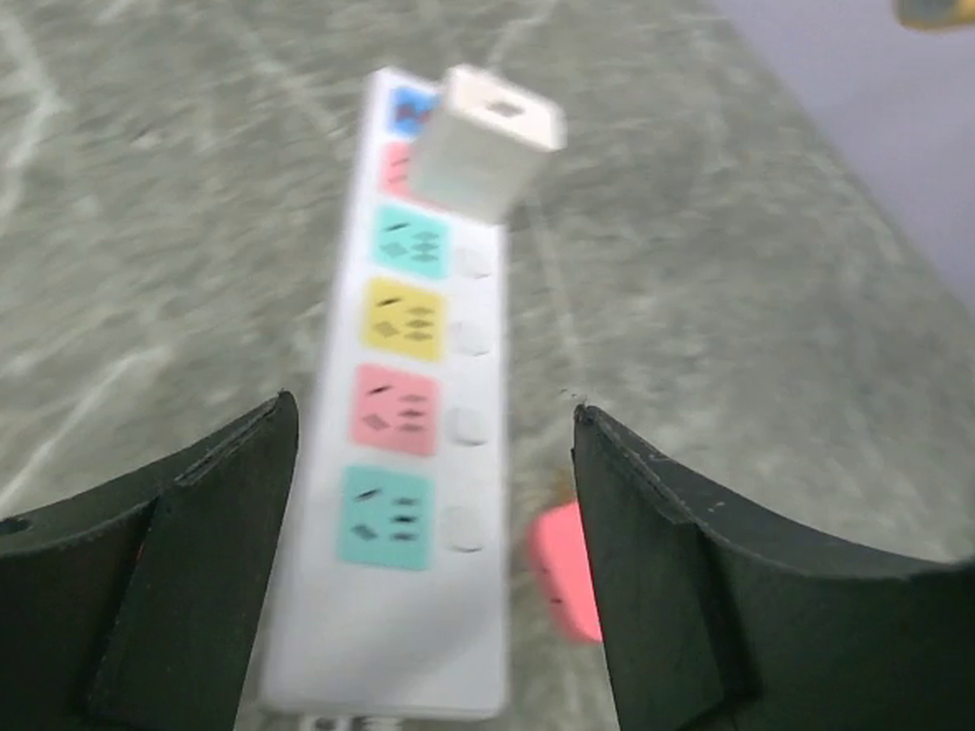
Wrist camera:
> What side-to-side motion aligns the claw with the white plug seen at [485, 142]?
Right: 1.5 cm.
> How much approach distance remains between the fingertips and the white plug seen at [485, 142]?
15.9 cm.
